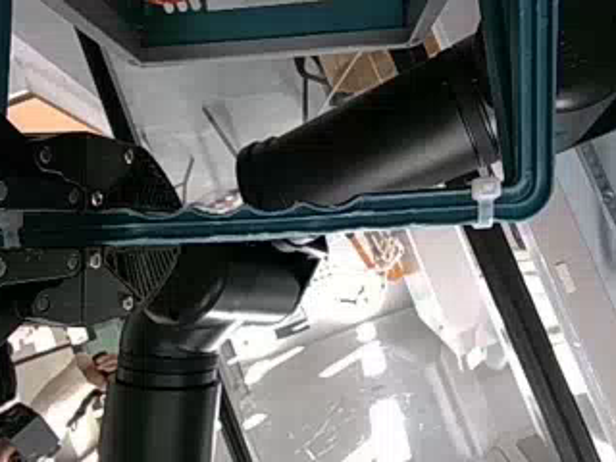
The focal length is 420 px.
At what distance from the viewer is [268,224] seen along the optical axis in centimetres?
12.7

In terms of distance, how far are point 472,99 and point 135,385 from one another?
0.27 m

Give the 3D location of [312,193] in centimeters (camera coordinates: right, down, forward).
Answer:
(0.3, -2.3, 25.7)

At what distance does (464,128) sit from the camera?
22.4 centimetres

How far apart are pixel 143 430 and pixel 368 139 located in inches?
9.18

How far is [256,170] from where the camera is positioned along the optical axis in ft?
0.87

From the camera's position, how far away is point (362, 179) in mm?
247

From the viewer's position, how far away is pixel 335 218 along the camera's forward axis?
12.7cm

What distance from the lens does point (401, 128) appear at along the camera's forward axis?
9.16 inches

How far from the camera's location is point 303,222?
0.13 m

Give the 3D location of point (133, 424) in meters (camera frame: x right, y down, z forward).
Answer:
(-0.114, 0.127, 0.271)

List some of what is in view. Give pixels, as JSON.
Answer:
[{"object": "basket", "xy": [278, 49]}]

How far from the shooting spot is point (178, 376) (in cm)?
27.6
